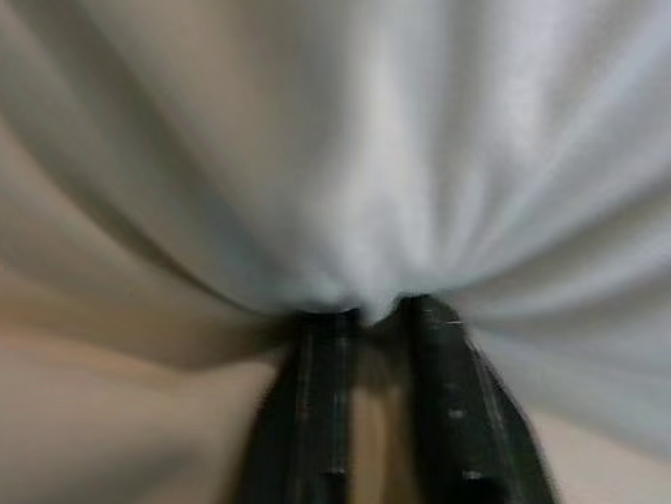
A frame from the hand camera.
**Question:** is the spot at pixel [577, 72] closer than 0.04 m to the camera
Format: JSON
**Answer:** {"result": false}

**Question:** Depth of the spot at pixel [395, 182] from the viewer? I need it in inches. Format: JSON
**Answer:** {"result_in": 2.7}

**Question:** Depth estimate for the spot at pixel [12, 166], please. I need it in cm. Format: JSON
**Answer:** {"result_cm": 7.5}

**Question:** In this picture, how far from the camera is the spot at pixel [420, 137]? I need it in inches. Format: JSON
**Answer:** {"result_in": 2.7}

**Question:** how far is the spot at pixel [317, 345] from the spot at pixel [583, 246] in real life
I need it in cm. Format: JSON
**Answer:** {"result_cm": 4.4}

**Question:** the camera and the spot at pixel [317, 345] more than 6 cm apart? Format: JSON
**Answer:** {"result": true}

